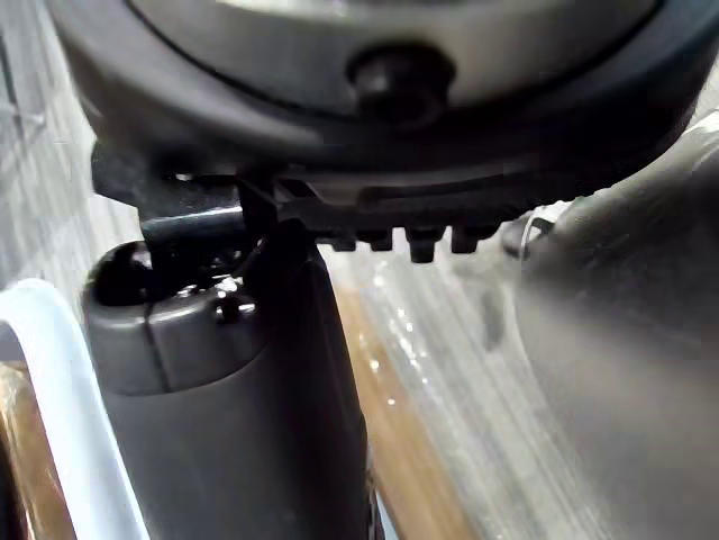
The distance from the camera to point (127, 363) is 4.7 cm.
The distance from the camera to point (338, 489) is 6.3 cm.
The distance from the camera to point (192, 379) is 4.8 cm.
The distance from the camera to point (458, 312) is 64.4 cm.
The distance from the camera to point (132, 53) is 4.0 cm.
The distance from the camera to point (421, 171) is 4.9 cm.
